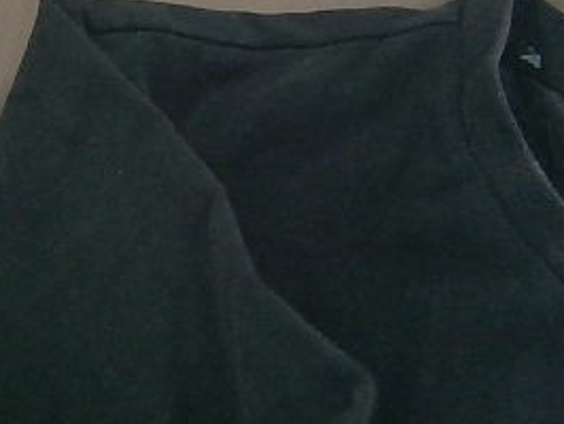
(1) depth from camera for the shirt located at (198, 382)
(Unit: centimetres)
Solution: The depth is 24.8cm.
(2) In this photo, does the spot at pixel (420, 223) lie less than 40cm from the point the shot was taken from? (yes/no)
Solution: yes
(3) The spot at pixel (242, 285) — depth? (Unit: centimetres)
Solution: Maybe 26.2cm.
(4) I'd like the distance from the camera to the spot at pixel (562, 405). (Unit: centimetres)
Solution: The spot at pixel (562, 405) sits about 25.2cm away.
